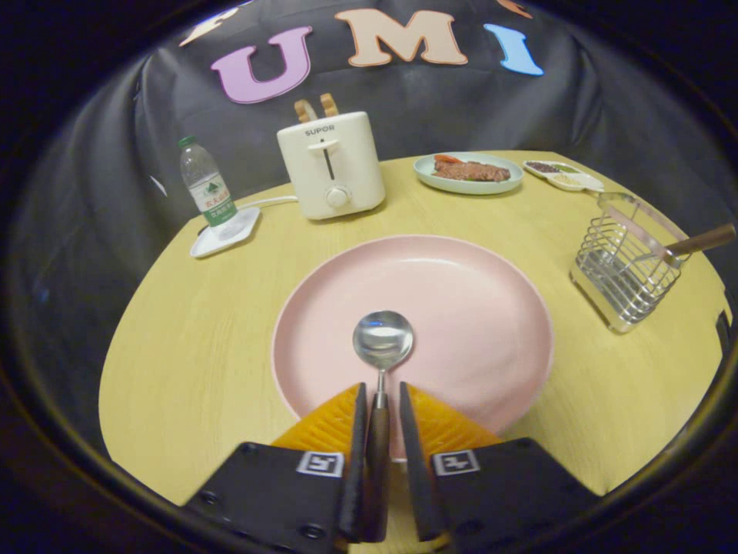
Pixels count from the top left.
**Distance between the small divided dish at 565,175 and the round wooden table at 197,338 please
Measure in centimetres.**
69.4 cm

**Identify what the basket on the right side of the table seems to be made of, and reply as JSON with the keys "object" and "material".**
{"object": "basket", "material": "metal wire"}

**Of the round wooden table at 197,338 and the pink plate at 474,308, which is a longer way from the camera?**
The round wooden table

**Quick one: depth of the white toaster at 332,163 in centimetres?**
29.1 cm

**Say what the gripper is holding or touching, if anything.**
The gripper is holding a spoon by its dark handle.

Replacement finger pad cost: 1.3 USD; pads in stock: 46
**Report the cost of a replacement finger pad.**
1.3 USD

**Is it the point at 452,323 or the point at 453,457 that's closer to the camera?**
The point at 453,457

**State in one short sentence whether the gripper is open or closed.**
The gripper is closed around an object.

